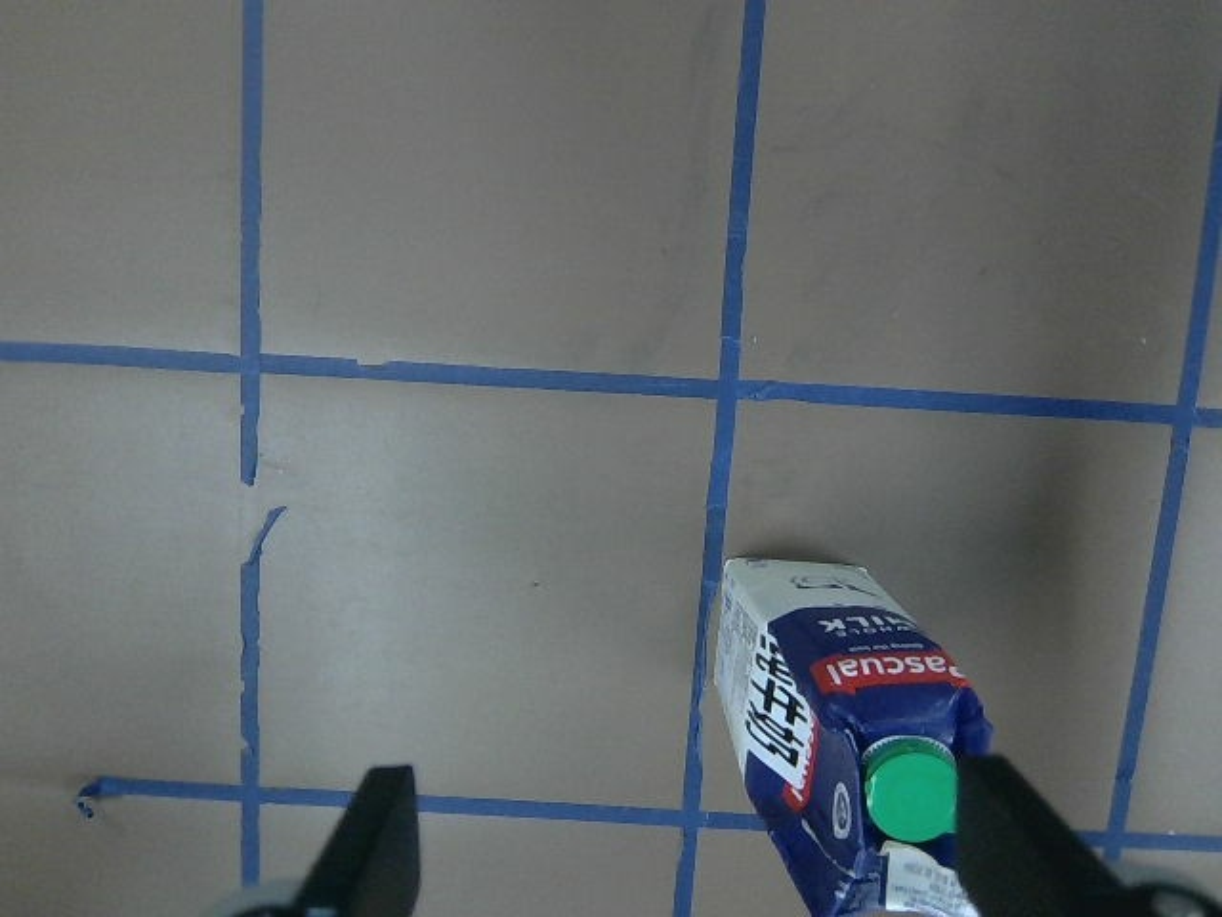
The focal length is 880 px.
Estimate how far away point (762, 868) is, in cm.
49.8
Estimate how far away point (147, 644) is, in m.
0.476
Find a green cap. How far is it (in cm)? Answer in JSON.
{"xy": [909, 768], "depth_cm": 28.3}
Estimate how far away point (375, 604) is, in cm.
47.3
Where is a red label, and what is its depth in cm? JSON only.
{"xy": [846, 673], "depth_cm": 30.6}
